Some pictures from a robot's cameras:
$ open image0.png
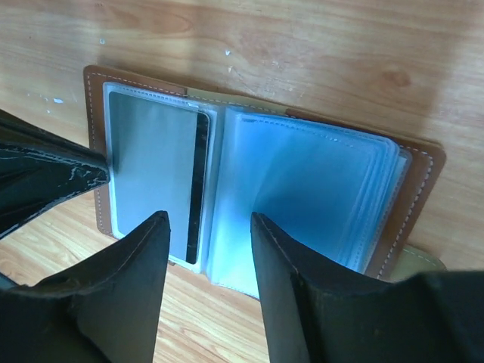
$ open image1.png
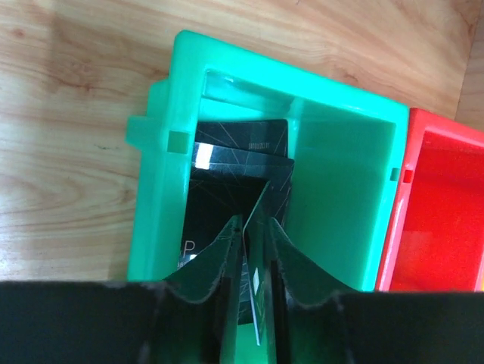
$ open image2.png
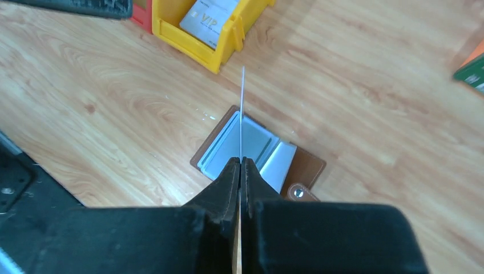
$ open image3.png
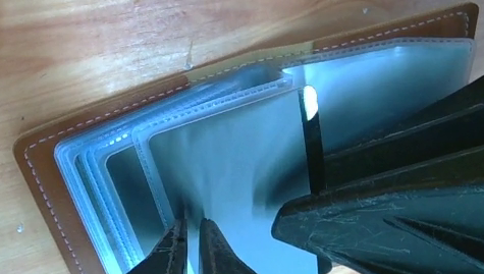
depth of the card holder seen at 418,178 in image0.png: 5 inches
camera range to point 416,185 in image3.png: 5 inches
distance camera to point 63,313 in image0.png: 2 inches
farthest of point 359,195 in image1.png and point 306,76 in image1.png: point 359,195 in image1.png
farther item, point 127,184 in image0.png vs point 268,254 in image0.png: point 127,184 in image0.png
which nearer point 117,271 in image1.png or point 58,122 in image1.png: point 58,122 in image1.png
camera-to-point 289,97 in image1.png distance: 5 inches
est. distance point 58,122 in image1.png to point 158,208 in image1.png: 3 inches
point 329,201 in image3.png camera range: 5 inches
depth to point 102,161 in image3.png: 5 inches
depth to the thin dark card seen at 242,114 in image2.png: 13 inches
